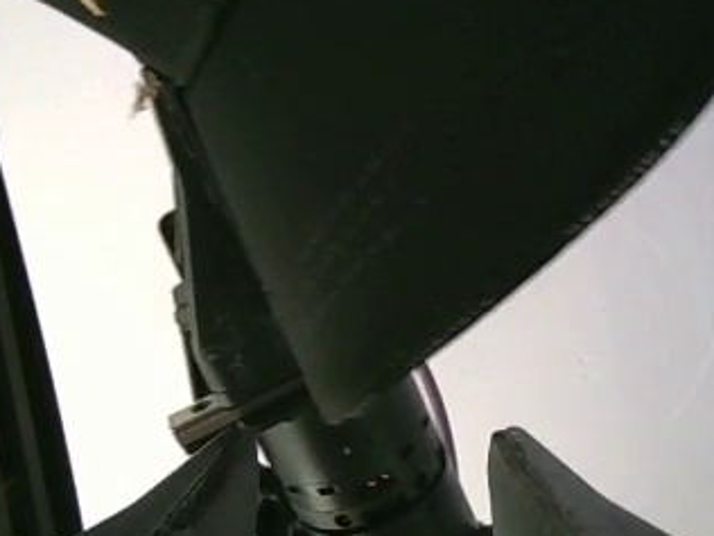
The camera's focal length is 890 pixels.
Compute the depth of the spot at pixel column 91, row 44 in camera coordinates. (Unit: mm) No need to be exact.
It's about 810mm away.
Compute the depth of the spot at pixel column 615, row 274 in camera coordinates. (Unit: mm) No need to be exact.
It's about 674mm away.
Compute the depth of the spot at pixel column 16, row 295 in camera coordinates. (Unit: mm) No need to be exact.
It's about 2687mm away.
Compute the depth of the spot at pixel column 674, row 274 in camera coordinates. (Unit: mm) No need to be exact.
It's about 659mm away.
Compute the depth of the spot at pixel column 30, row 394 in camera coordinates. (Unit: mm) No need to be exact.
It's about 2764mm away.
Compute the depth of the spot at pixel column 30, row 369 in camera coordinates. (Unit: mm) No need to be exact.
It's about 2750mm away.
